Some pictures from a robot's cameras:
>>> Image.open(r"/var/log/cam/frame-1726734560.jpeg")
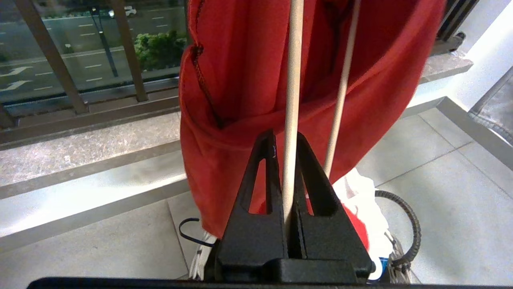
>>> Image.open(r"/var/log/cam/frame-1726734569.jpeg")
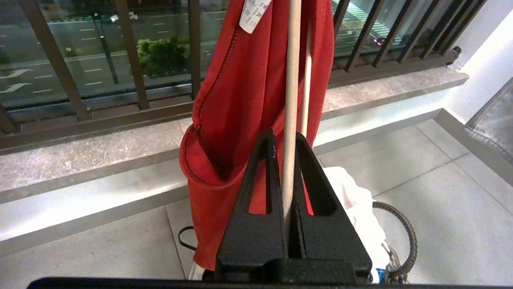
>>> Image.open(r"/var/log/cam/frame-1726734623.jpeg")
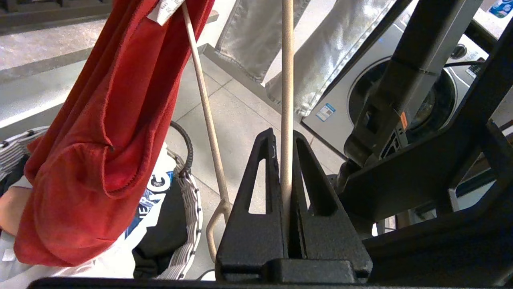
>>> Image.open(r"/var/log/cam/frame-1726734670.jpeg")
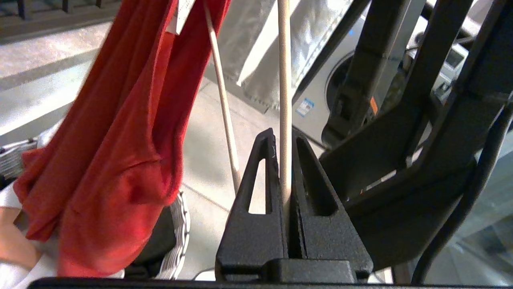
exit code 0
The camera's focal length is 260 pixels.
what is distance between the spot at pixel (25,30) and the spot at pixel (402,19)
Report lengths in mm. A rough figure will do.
894
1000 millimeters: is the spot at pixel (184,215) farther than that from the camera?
no
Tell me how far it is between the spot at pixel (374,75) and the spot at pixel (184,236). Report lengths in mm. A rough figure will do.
460
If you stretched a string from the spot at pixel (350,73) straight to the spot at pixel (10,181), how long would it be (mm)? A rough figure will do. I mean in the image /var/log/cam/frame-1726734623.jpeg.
1401
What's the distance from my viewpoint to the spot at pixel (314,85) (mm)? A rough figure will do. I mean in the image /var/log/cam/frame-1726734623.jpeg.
720
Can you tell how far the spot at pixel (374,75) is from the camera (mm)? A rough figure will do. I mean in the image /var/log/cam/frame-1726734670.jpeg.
429
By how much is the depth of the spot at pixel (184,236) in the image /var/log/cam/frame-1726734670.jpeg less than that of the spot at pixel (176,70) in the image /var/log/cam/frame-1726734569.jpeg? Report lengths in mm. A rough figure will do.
138
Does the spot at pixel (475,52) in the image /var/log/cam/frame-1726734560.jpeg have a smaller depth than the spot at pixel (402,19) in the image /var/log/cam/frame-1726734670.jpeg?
no
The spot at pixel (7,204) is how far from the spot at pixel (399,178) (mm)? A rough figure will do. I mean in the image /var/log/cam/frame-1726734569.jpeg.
1235
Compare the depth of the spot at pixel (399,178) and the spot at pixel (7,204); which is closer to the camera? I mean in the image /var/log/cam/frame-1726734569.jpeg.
spot at pixel (7,204)
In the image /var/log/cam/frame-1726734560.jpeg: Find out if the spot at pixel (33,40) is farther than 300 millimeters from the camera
yes
